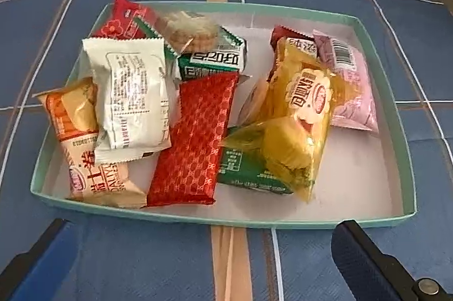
[request] To push the yellow packet at <103, 183> closer to the red packet at <186, 170>, which way in the camera image should the gripper shove it, right or left?
[reply] Right
[request] Which way would you flick the yellow packet at <103, 183>, left or right from the camera's view, to shrink its gap to the red packet at <186, 170>?
[reply] Right
